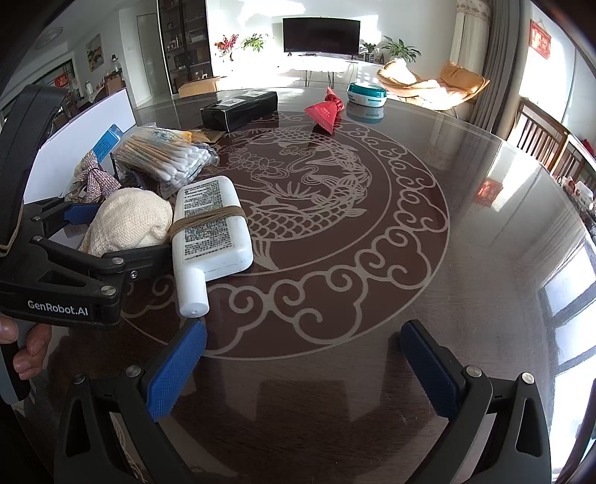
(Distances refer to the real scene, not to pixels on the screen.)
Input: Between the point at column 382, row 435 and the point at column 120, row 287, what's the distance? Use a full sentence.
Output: A straight line from the point at column 382, row 435 to the point at column 120, row 287 would be 14.7cm long.
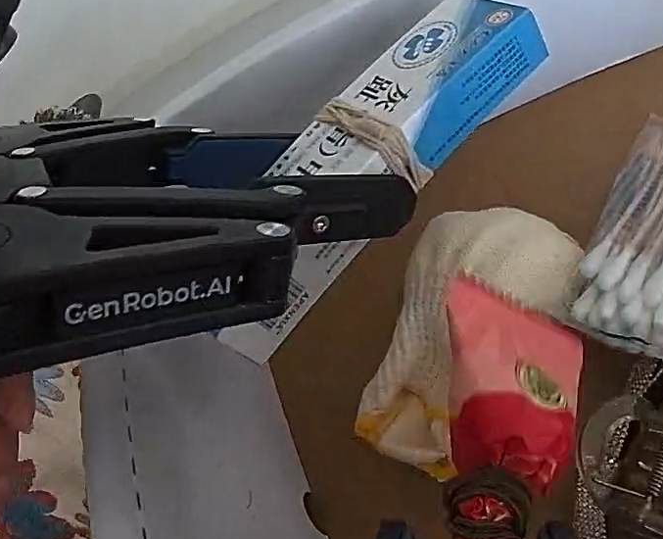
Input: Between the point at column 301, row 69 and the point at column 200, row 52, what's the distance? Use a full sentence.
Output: A straight line from the point at column 301, row 69 to the point at column 200, row 52 would be 187.9cm long.
